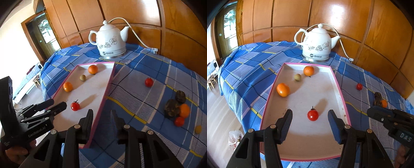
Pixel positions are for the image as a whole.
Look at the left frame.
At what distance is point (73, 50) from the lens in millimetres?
685

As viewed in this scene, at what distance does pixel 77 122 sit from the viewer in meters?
0.20

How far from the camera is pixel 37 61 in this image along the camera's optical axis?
178.7 cm

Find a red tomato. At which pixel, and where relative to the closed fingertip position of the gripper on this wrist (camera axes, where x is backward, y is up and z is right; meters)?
[74, 106], offset (-0.082, -0.009, -0.076)

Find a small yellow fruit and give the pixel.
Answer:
(197, 129)

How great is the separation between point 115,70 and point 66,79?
0.669 feet

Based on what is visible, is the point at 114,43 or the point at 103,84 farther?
the point at 114,43

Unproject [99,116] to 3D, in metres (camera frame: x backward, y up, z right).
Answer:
(-0.188, -0.066, -0.007)

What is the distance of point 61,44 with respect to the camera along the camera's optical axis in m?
1.18

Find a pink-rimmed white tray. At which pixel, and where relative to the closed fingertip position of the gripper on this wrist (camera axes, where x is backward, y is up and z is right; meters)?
(108,81), offset (-0.098, 0.061, 0.018)

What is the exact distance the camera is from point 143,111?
0.18 meters

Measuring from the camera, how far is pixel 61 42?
43.66 inches

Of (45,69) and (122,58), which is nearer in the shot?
(122,58)

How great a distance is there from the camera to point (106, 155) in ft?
0.43

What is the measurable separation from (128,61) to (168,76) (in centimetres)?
18.2

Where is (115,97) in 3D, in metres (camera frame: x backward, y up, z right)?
(-0.221, -0.020, 0.039)

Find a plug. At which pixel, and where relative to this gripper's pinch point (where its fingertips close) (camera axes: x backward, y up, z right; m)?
(155, 49), offset (-0.187, 0.255, 0.284)

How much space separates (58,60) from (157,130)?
0.85m

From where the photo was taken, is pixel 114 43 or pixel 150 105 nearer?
pixel 150 105

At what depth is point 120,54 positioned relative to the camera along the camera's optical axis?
14.19 inches

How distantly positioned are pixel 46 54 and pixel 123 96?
4.43 meters

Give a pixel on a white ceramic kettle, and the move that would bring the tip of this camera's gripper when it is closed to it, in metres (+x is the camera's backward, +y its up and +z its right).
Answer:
(111, 41), offset (-0.178, 0.254, 0.040)
